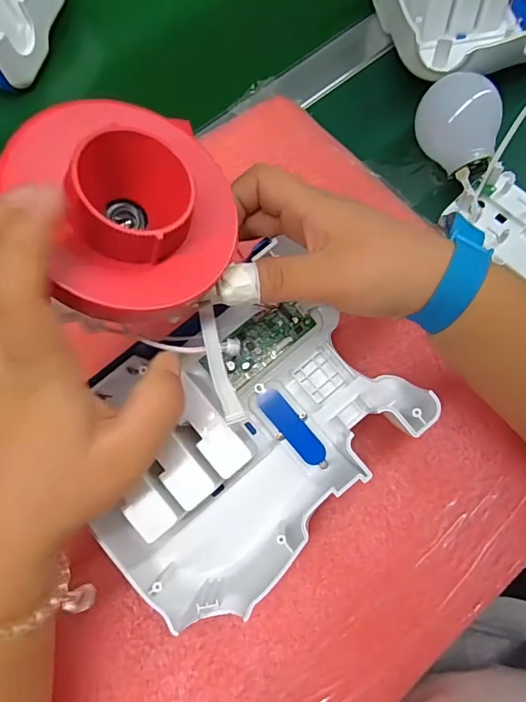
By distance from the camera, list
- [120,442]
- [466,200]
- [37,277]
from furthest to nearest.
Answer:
1. [466,200]
2. [120,442]
3. [37,277]

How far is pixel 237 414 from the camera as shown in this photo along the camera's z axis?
219 mm

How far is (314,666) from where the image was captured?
258 mm

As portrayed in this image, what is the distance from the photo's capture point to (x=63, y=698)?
0.871ft

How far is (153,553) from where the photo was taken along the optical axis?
10.82 inches

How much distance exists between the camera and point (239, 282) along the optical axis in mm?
213

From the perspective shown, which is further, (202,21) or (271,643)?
(202,21)

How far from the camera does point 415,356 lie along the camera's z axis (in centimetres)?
31.5

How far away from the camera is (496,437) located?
29.0cm

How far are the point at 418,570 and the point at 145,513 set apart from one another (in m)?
0.160

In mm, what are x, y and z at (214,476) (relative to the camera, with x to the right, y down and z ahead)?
(-24, 63, 237)

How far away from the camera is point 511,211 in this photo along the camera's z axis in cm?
34.5

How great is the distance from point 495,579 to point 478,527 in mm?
29

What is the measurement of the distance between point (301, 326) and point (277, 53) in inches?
13.22

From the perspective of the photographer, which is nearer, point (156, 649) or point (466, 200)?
point (156, 649)

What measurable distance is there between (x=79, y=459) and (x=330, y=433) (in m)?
0.148

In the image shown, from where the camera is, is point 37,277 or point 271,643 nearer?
point 37,277

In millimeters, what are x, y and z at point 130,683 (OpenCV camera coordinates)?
(-73, 185, 265)

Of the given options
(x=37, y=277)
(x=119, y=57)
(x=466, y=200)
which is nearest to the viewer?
(x=37, y=277)

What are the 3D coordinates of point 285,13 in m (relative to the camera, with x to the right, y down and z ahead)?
(0.024, -0.346, 0.497)

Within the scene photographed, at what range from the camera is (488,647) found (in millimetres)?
331

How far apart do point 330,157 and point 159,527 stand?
0.288m

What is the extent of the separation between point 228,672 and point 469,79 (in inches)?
16.41
